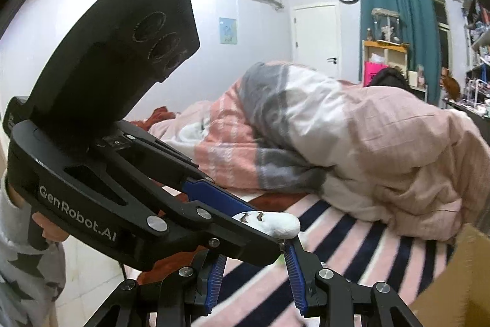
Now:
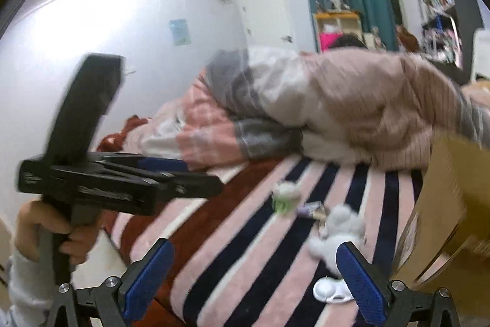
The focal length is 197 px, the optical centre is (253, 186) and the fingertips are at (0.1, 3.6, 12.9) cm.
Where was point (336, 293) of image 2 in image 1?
out of view
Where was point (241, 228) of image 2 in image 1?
[238, 266]
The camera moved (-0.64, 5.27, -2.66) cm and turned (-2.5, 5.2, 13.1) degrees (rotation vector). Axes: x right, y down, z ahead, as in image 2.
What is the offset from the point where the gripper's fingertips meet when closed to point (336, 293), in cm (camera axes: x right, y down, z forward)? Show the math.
Match in image 1: out of view, so can't triangulate
Depth by eye ≈ 19.5 cm
Right of the camera ≈ 9.9 cm
Down from the camera ≈ 12.8 cm
Offset = (right, down, depth) - fingertips = (9.9, 12.8, 19.5) - (0.1, 3.6, 12.9) = (9.8, 9.2, 6.6) cm
If I closed now, would that point be between the fingertips? no
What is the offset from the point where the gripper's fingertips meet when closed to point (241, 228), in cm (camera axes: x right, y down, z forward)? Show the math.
Match in image 1: (238, 266)
Lens distortion: too large to triangulate
Depth by eye ≈ 31.8 cm
Right of the camera ≈ -1.8 cm
Down from the camera ≈ 6.9 cm
Offset = (right, down, depth) - fingertips = (-1.8, 6.9, 31.8) - (0.1, 3.6, 12.9) = (-1.9, 3.3, 18.9) cm
If I closed now, would that point be between the fingertips? no
